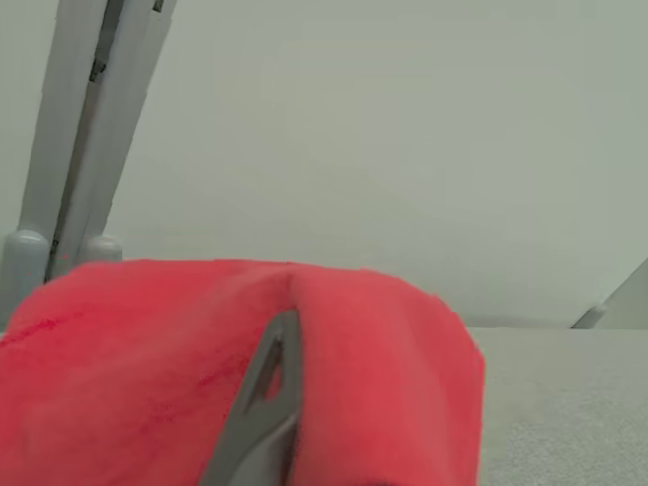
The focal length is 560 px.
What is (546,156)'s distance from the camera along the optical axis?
75.4 cm

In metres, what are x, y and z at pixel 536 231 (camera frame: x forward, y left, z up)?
(0.861, -0.316, 0.015)

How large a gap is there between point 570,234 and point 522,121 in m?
0.29

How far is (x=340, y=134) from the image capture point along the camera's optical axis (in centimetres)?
59.4

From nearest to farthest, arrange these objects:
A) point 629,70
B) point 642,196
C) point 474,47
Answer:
1. point 474,47
2. point 629,70
3. point 642,196

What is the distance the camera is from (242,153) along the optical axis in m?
0.56

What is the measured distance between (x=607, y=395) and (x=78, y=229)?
0.51 m

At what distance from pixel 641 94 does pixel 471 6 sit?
32.6cm

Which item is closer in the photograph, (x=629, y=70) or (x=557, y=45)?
(x=557, y=45)

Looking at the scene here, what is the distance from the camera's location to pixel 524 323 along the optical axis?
105.0cm

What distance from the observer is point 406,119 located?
0.62 m

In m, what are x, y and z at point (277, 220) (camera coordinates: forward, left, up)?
(0.637, 0.053, 0.025)

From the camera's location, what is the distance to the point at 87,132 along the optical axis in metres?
0.49

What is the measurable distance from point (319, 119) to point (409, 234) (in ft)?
0.79

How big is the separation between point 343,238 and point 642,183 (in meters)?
0.51

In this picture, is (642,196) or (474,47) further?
(642,196)

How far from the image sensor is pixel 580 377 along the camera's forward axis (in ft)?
1.61

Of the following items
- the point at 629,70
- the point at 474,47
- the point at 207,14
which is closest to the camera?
the point at 207,14

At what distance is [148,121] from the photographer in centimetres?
50.1

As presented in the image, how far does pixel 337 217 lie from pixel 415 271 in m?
0.19

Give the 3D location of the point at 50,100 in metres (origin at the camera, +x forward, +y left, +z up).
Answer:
(0.454, 0.225, 0.118)

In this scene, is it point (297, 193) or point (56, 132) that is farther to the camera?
point (297, 193)

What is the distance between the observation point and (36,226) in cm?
51.7
